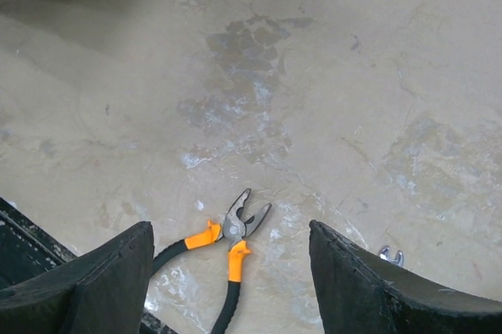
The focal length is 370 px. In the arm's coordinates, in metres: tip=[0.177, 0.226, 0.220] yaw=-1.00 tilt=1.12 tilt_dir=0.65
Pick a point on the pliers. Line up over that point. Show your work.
Pliers: pixel (237, 229)
Where the gripper would land: (268, 259)
Error right in the image ≈ -0.027 m
Error up in the image ≈ 0.025 m
Image right, in the arm's axes = (cos(yaw), sin(yaw)) = (cos(-1.00), sin(-1.00)) = (0.540, -0.841)
Image up, in the arm's axes = (-sin(yaw), cos(yaw)) = (0.841, 0.540)
Move = error right × image right + error up × image up = -0.027 × (0.540, -0.841) + 0.025 × (0.841, 0.540) = (0.006, 0.036) m
New position = tip + move = (0.177, 0.226) + (0.006, 0.036) = (0.183, 0.262) m
Distance to move = √(0.006² + 0.036²) = 0.036 m
Already lined up (within 0.02 m)? 0.036 ≥ 0.02, so no
